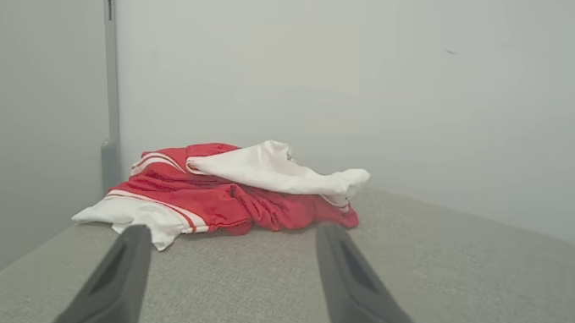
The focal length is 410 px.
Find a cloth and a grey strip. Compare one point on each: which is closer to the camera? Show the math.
Cloth: at (203, 188), depth ≈ 41.4 cm
Grey strip: at (109, 150), depth ≈ 90.3 cm
Depths: 41.4 < 90.3
Closer: cloth
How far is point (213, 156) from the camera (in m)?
0.41
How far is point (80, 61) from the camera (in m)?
0.76
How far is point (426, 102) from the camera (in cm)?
61.4
